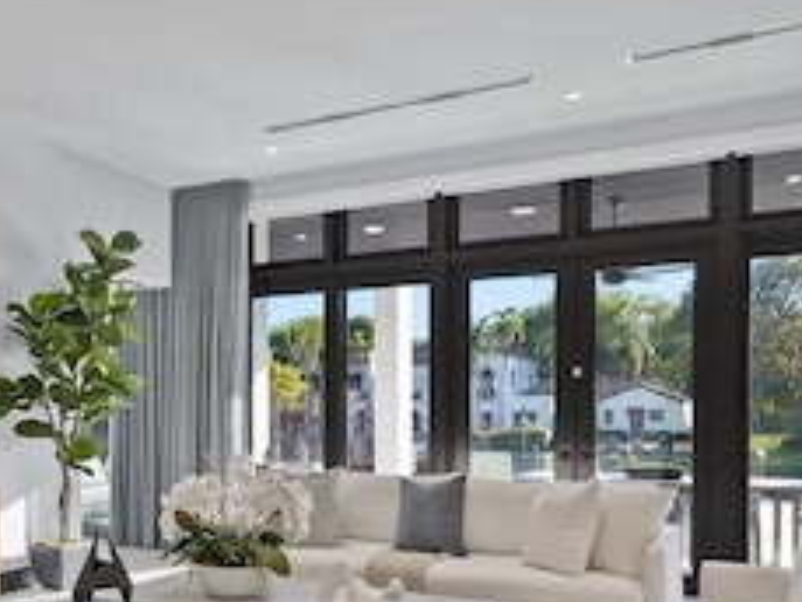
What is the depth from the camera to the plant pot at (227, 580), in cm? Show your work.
Opposite edges: (194, 582), (270, 585)
Actual span across the line of sight ≈ 26.7 cm
Span in pixels = √((270 − 194)² + (585 − 582)²) = 76 px
Focal length ≈ 850 px
Depth = focal length × actual span / span in pixels = 850 × 26.7 / 76 = 298.6 cm
